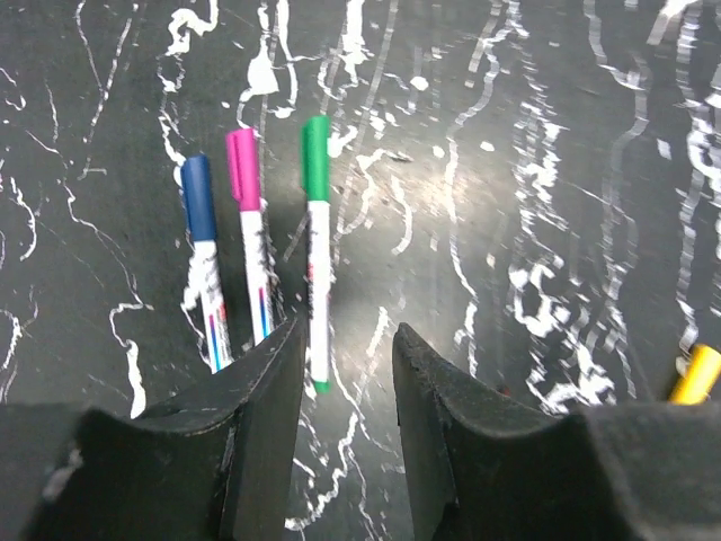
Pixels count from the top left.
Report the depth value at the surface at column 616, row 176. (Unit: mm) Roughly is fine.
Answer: Roughly 243mm.
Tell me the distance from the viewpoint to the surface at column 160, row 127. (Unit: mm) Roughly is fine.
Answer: About 218mm from the camera.
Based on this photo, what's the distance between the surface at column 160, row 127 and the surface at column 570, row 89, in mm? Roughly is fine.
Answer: That's roughly 214mm.
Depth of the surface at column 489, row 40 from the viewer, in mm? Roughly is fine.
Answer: The surface at column 489, row 40 sits about 227mm away.
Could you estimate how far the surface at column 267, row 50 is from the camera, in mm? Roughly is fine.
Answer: About 218mm from the camera.
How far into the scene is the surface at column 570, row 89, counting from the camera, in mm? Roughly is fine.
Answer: The depth is 234mm.
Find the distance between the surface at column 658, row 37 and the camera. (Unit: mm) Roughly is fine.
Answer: Depth: 235mm.
